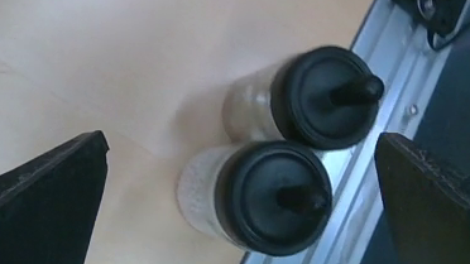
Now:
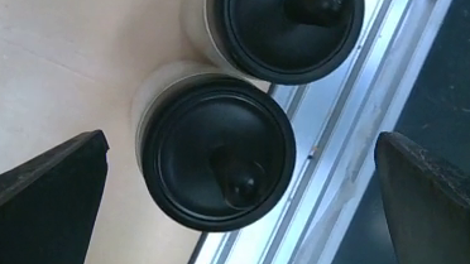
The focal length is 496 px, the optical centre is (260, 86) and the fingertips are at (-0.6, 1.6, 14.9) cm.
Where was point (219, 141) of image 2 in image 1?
[281, 183]
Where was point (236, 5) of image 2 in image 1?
[299, 90]
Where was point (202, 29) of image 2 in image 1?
[251, 115]
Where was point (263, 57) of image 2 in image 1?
[313, 126]
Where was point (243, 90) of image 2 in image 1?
[297, 149]
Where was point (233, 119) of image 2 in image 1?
[290, 168]
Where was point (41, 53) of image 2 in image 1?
[114, 128]
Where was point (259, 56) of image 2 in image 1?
[311, 125]
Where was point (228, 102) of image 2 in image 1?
[286, 157]
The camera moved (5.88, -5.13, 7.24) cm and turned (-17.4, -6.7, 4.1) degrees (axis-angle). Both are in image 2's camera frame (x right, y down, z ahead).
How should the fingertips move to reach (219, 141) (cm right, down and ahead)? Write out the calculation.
Same point in image 1: (281, 183)
Lens distortion: small
With the camera's turn undone = (281, 183) rotated by (17.4, 6.7, -4.1) degrees = (341, 27)
Parallax in x = 341 − 219 = 122 px
Pixels from centre = 341 − 260 = 81 px
Depth = (focal length × move right − pixels from centre × move ahead) / parallax = (496 × 5.88 − 81 × 7.24) / 122 = (2916.48 − 586.44) / 122 = 2330.04 / 122 = 19.1 cm
Right of the camera = (x − centre x) × depth / focal length = (219 − 260) × 19.1 / 496 = -1.6 cm
Down from the camera = (y − centre y) × depth / focal length = (141 − 86) × 19.1 / 496 = 2.1 cm
From the fingertips = (right, down, depth) − fingertips = (-1.6, 2.1, 19.1) − (-0.6, 1.6, 14.9) = (-1.0, 0.5, 4.2) cm
Would closing now pinch that exact spot? no
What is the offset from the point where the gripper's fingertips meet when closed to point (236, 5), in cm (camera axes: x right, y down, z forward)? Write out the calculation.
Same point in image 1: (299, 90)
Lens distortion: small
With the camera's turn undone = (299, 90) rotated by (17.4, 6.7, -4.1) degrees = (356, -72)
Parallax in x = 356 − 236 = 120 px
Pixels from centre = 356 − 260 = 96 px
Depth = (focal length × move right − pixels from centre × move ahead) / parallax = (496 × 5.88 − 96 × 7.24) / 120 = (2916.48 − 695.04) / 120 = 2221.44 / 120 = 18.5 cm
Right of the camera = (x − centre x) × depth / focal length = (236 − 260) × 18.5 / 496 = -0.9 cm
Down from the camera = (y − centre y) × depth / focal length = (5 − 86) × 18.5 / 496 = -3.0 cm
From the fingertips = (right, down, depth) − fingertips = (-0.9, -3.0, 18.5) − (-0.6, 1.6, 14.9) = (-0.3, -4.6, 3.6) cm
Would closing now pinch that exact spot? no
